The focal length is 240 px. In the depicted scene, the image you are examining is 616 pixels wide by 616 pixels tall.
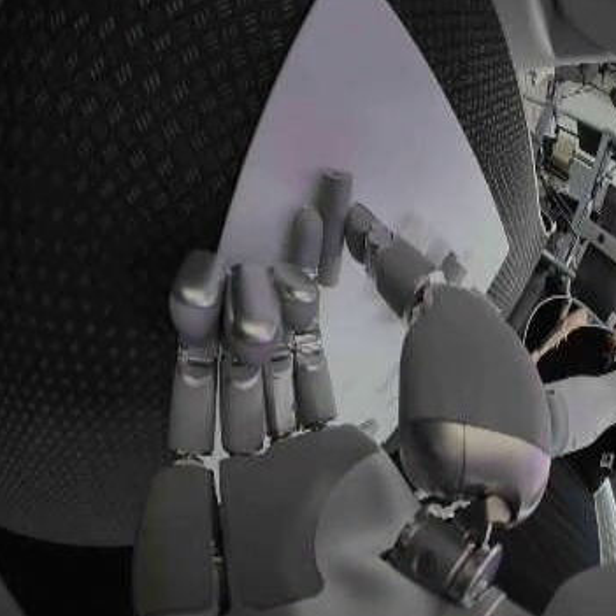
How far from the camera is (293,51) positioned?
76mm

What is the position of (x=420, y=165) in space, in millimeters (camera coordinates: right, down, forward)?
(73, -76, 132)

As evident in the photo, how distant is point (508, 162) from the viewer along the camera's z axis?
177 mm

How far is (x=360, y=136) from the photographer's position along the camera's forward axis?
10.7cm

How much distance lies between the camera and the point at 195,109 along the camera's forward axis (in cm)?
7.7

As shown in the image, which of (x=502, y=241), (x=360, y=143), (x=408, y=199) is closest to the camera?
(x=360, y=143)

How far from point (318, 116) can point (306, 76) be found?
16 mm

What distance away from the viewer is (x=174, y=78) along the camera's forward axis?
68mm

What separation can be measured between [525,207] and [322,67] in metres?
0.382

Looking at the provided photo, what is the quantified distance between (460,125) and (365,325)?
0.492 feet

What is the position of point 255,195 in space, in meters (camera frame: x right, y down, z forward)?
(-0.025, -0.041, 0.102)

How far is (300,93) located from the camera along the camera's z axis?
0.284 feet

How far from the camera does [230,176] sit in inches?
3.84

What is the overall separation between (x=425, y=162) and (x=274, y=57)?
11.0 centimetres

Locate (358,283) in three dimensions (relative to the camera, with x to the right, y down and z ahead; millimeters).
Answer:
(36, -14, 163)

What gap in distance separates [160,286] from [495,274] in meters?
0.425

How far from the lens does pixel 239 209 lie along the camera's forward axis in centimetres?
10.3

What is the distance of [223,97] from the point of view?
0.079 m

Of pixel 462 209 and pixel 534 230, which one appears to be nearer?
pixel 462 209

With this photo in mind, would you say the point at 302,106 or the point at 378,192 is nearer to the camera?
the point at 302,106

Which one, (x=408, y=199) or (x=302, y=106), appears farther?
(x=408, y=199)

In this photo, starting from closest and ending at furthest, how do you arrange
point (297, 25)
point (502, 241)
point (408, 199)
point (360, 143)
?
point (297, 25) < point (360, 143) < point (408, 199) < point (502, 241)

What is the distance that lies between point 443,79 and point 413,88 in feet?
0.097
